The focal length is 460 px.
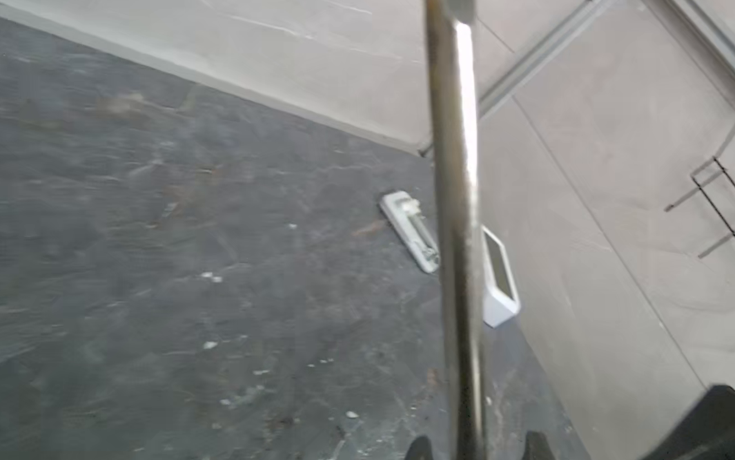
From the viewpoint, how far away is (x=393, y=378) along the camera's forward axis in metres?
0.46

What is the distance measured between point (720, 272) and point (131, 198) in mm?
714

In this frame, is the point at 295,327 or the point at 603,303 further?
the point at 603,303

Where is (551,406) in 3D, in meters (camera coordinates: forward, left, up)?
(0.639, -0.268, -0.240)

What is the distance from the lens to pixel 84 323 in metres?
0.33

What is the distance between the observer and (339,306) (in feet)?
1.55

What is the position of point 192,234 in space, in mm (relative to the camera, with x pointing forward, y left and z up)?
(414, 131, -2)

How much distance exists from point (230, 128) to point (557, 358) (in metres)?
0.58

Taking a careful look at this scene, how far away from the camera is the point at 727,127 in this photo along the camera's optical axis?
0.57m

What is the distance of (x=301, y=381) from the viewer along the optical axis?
15.57 inches

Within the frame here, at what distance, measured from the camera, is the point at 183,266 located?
39.1 centimetres

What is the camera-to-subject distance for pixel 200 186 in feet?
1.48

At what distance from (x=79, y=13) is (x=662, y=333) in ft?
2.56

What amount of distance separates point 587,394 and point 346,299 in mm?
472

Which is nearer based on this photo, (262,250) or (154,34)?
(262,250)

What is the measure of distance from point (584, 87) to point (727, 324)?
0.41 metres

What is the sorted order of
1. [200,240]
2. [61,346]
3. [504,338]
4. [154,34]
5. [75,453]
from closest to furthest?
[75,453] → [61,346] → [200,240] → [154,34] → [504,338]

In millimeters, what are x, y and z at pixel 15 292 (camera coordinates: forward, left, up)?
(313, 186, -31)

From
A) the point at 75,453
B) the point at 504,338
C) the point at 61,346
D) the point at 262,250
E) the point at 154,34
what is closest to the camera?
the point at 75,453

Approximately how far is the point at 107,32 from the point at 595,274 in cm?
67.8

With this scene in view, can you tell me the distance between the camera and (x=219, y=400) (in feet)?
1.14

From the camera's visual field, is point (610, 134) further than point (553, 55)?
No

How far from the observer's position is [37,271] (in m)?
0.33
